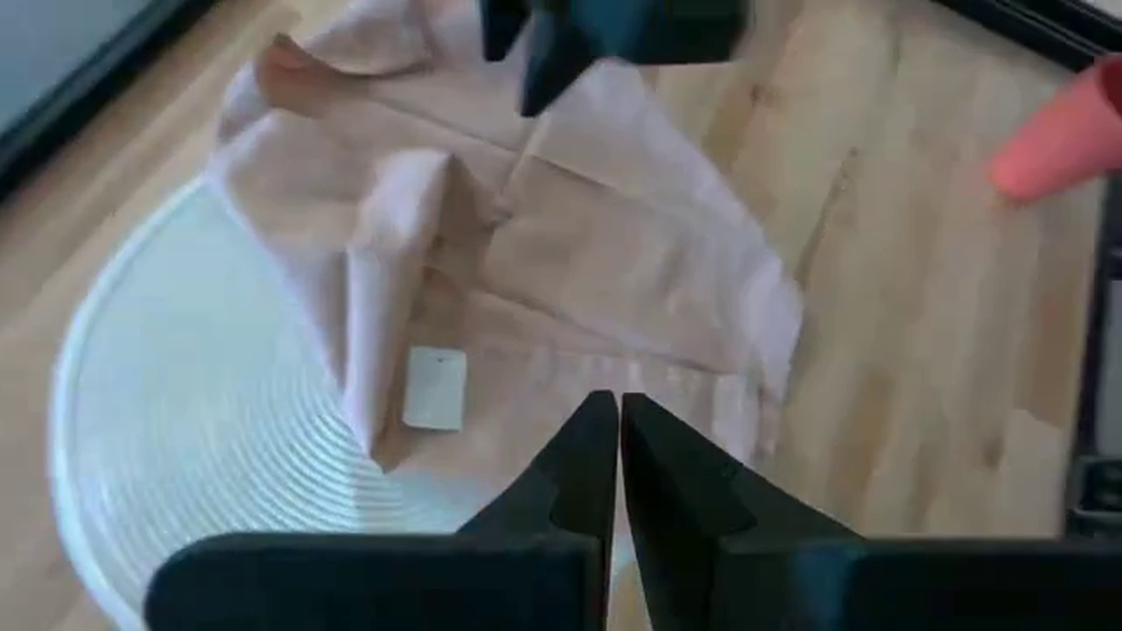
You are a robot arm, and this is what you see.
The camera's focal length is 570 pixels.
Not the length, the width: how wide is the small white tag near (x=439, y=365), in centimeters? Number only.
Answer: 3.5
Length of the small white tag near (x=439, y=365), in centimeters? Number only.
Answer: 5.0
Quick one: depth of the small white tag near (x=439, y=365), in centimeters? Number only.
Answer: 36.7
